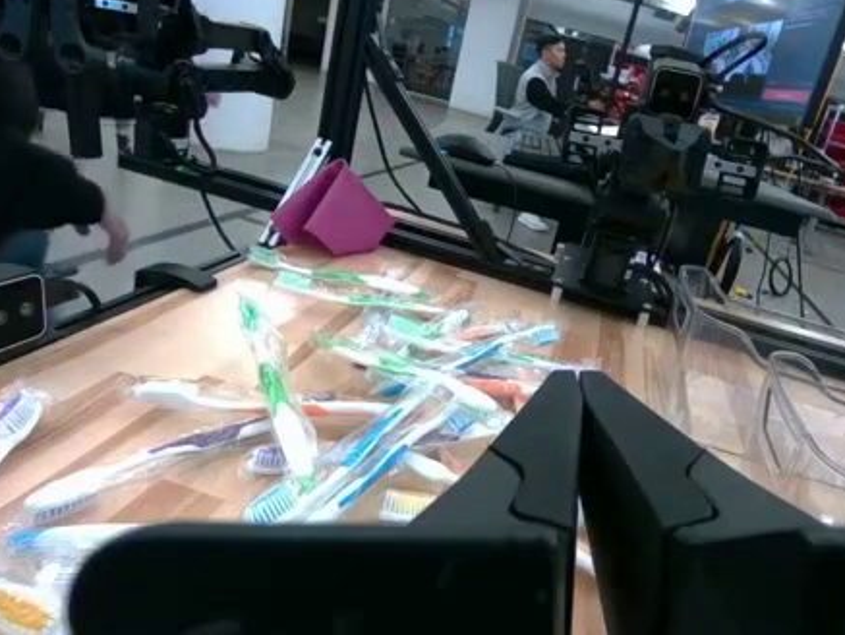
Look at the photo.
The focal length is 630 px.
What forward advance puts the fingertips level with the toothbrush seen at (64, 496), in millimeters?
142

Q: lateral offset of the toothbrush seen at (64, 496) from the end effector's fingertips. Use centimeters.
left: 22.2

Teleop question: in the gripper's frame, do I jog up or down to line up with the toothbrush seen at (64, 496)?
down

